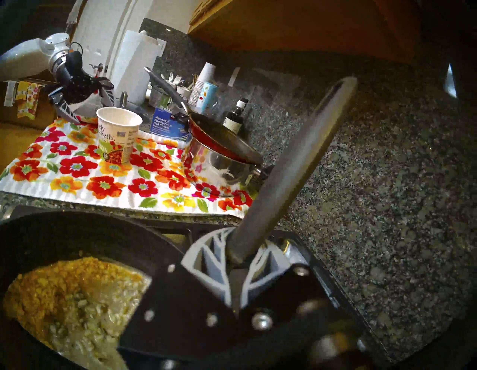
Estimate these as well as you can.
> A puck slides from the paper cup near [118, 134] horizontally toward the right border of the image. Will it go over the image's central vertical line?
yes
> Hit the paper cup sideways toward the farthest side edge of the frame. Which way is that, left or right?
right
